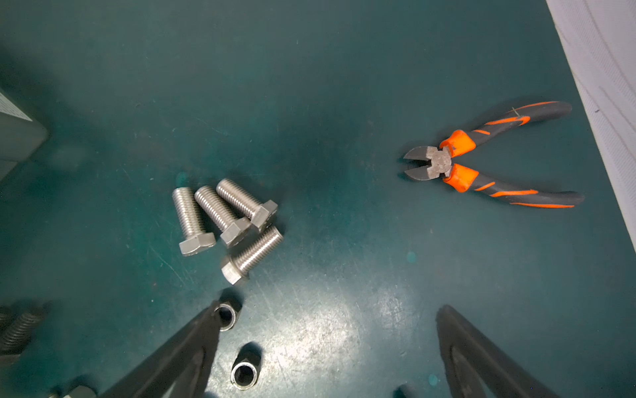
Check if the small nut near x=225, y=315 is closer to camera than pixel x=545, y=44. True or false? True.
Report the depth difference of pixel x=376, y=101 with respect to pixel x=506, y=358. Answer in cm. 13.9 centimeters, approximately.
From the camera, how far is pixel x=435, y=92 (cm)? The camera is 21.5 centimeters from pixel x=435, y=92.
